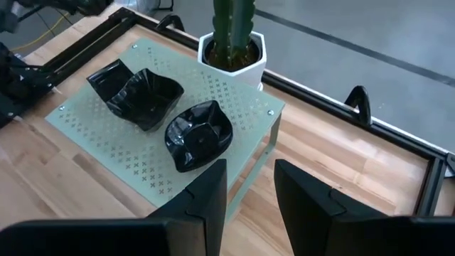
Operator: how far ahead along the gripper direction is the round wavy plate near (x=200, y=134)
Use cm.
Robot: 19.2
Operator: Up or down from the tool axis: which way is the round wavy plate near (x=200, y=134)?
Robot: down
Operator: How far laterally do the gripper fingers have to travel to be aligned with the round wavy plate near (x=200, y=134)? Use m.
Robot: left by 0.053
